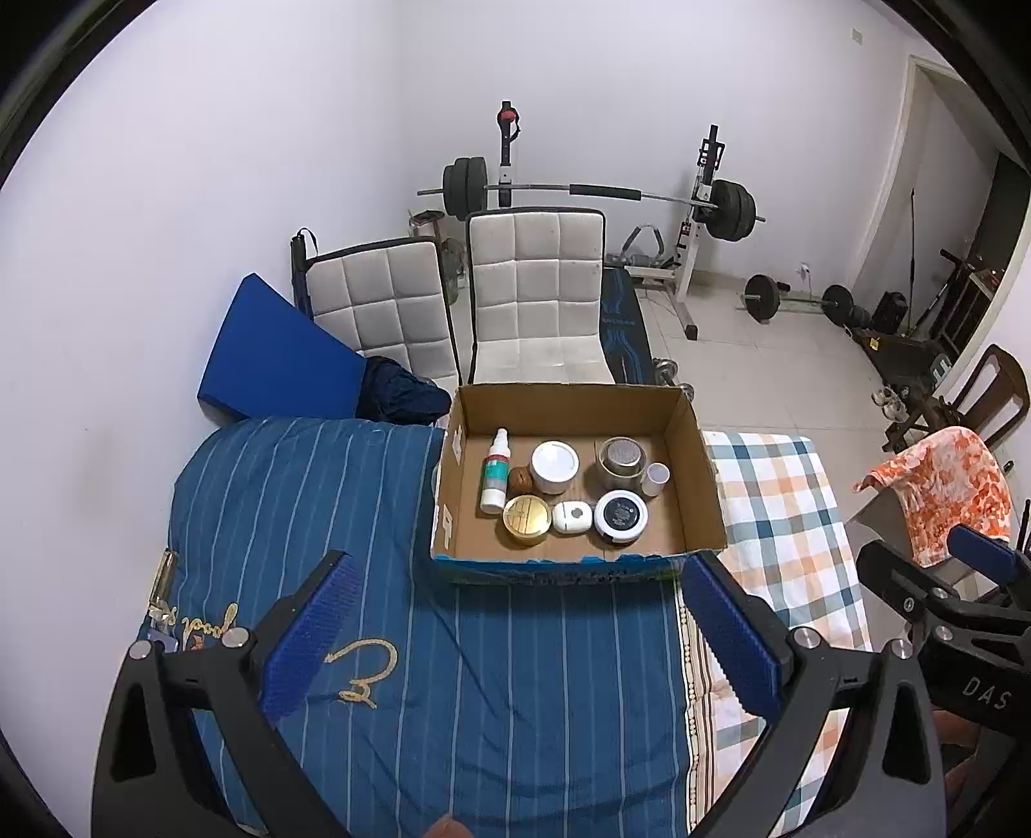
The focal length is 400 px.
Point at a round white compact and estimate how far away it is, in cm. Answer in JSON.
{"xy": [620, 513], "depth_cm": 50.4}
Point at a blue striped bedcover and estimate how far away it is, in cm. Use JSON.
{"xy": [517, 711], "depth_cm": 38.3}
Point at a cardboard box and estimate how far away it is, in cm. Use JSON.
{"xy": [474, 548], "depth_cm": 50.7}
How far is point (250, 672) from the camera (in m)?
0.057
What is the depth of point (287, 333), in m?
0.748
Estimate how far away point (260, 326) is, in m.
0.672
